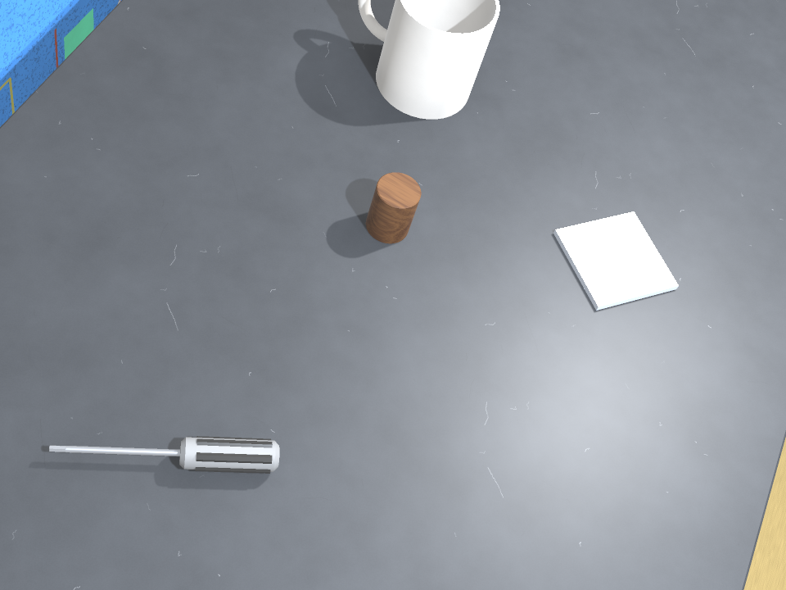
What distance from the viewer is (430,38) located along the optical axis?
879 millimetres

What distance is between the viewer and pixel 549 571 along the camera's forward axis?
0.75 m

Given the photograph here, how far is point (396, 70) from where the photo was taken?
0.92m

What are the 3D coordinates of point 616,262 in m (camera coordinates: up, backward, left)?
(0.025, -0.901, -0.174)

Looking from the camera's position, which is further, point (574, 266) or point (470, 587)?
point (574, 266)

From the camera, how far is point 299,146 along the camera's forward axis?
2.978 feet

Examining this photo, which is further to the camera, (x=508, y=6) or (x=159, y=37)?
(x=508, y=6)

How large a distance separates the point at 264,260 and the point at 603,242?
0.27 m

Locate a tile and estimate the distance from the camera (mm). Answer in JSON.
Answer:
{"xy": [615, 260], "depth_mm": 902}

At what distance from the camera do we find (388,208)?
839 mm

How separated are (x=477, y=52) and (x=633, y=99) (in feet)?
0.60

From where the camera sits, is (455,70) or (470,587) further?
(455,70)

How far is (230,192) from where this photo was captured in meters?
0.87

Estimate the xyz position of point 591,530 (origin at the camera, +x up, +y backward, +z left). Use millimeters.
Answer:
(-158, -776, -133)

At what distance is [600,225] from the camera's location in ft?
3.01

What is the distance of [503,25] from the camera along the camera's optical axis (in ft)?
3.38

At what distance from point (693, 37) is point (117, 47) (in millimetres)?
524

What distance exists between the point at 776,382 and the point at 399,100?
369mm
